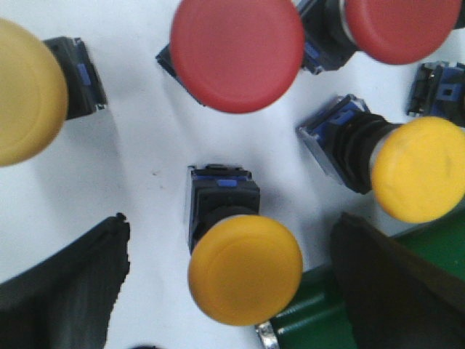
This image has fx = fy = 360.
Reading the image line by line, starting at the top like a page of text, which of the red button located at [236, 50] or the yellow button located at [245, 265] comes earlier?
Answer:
the red button
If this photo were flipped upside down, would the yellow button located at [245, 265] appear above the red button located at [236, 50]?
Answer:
yes
